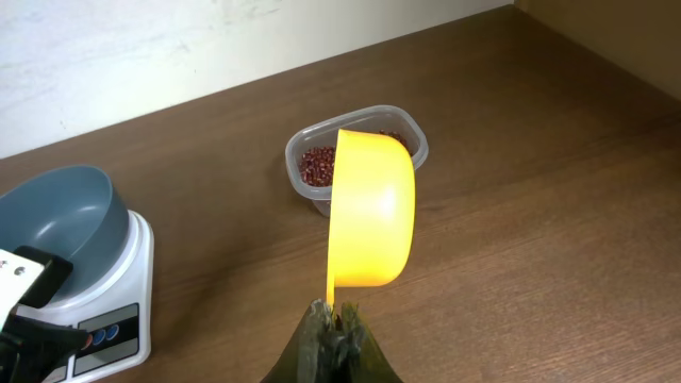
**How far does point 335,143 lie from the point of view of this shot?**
45.2 cm

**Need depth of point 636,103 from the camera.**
48.2 cm

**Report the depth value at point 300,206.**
45.6 cm

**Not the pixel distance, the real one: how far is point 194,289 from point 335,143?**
24.7 cm

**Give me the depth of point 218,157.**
54.6 cm

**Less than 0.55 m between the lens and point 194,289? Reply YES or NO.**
YES

